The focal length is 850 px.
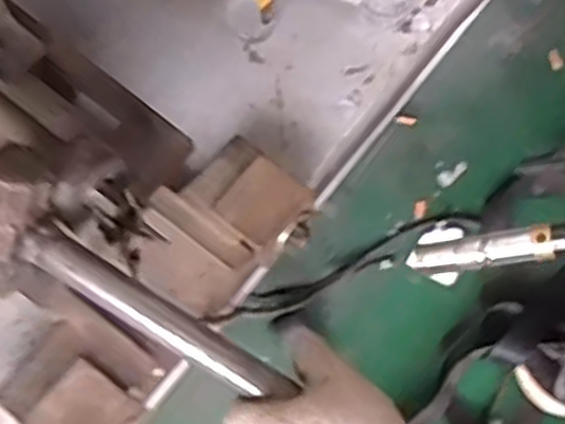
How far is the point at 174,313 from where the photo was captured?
1.886 ft

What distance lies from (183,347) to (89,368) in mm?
271

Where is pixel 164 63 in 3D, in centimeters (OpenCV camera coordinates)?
(-12.9, -16.4, 95.7)

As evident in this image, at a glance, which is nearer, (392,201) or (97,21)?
(97,21)

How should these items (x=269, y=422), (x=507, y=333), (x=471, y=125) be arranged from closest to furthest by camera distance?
1. (x=269, y=422)
2. (x=507, y=333)
3. (x=471, y=125)

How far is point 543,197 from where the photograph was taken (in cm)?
145.1

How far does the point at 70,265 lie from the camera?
0.58 meters

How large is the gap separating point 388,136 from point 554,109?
311mm

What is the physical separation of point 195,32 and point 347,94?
0.607ft

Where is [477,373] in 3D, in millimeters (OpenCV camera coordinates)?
(311, 258, 1329)

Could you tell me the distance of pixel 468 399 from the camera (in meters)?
1.32

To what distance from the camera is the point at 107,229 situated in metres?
0.62

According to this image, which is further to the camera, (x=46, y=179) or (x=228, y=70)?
(x=228, y=70)

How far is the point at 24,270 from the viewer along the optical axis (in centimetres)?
60.0

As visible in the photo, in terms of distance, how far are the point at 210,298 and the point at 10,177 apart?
332mm

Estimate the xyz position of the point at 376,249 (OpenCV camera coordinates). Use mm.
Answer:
(158, 62, 1418)

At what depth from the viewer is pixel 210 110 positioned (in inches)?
37.23

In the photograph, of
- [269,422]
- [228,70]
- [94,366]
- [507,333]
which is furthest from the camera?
[507,333]

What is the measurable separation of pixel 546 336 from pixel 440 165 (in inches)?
13.61

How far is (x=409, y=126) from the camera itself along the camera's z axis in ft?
4.90

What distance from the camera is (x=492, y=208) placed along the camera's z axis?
4.759ft

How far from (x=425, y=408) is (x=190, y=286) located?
61.1cm

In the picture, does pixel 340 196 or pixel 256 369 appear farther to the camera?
pixel 340 196
